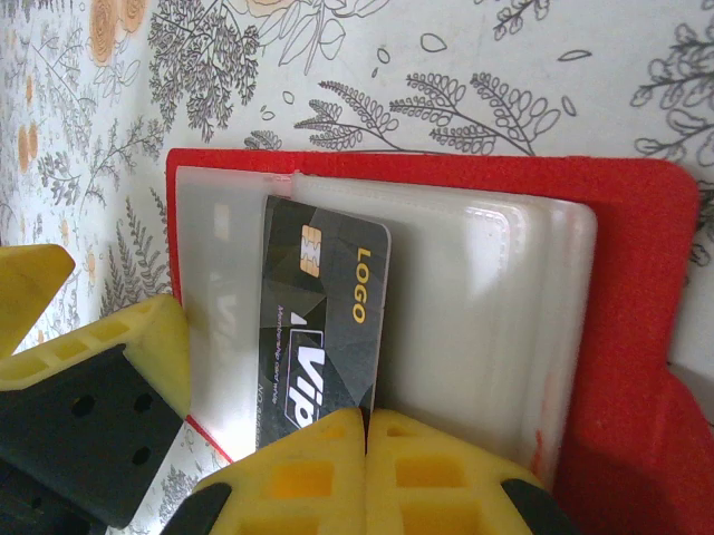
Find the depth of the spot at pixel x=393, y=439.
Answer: about 7.6cm
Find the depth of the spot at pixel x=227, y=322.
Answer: about 14.0cm
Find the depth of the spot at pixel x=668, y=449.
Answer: about 6.3cm
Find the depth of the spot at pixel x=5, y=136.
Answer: about 41.9cm
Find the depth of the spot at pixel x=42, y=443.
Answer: about 10.7cm
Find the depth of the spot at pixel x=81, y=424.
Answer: about 11.4cm
